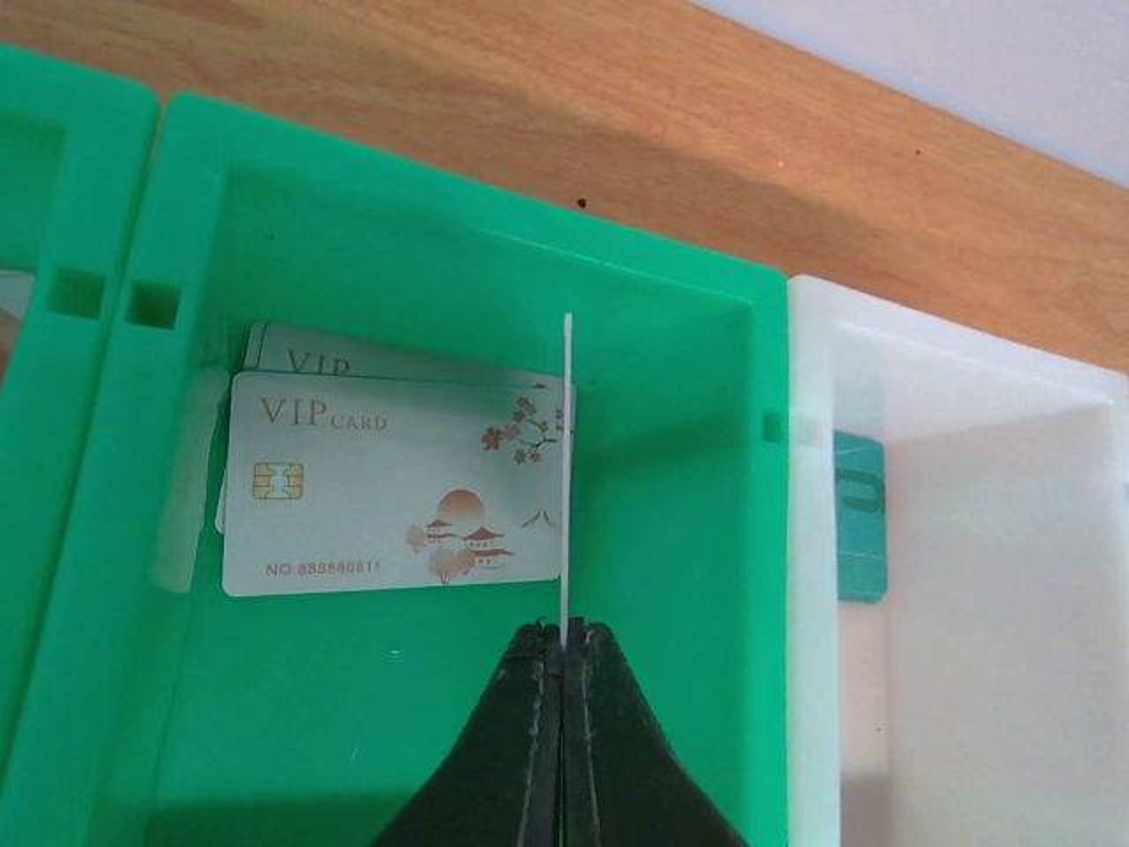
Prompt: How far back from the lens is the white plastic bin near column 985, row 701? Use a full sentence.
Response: From where the picture was taken, the white plastic bin near column 985, row 701 is about 20.6 centimetres away.

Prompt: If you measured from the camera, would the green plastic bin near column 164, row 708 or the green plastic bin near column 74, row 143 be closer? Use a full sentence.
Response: Between the green plastic bin near column 74, row 143 and the green plastic bin near column 164, row 708, the nearer to the camera turns out to be the green plastic bin near column 74, row 143.

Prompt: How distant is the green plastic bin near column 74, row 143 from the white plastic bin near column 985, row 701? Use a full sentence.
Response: The green plastic bin near column 74, row 143 lies at a distance from the white plastic bin near column 985, row 701 of about 25.7 centimetres.

